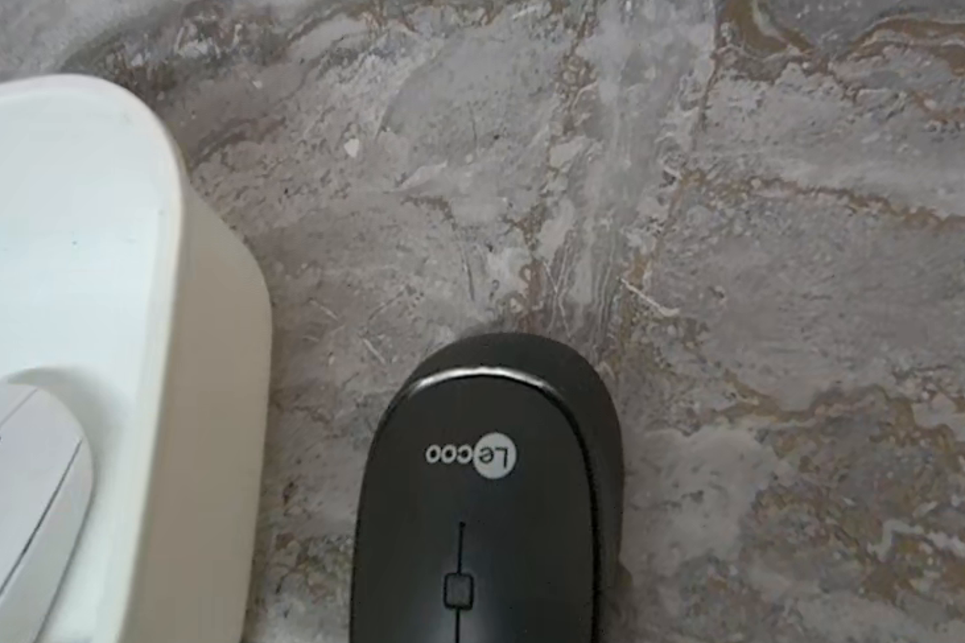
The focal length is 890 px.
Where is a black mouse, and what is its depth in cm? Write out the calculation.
Location: (494, 458)
Edge pixels: (354, 559), (608, 590)
Span in pixels = sqrt((608 - 354)^2 + (590 - 559)^2) = 256 px
Real span ≈ 5.7 cm
Distance = focal length * real span / span in pixels = 890 * 5.7 / 256 = 19.8 cm
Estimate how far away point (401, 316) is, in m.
0.25
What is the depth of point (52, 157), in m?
0.24
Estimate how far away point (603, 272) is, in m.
0.24
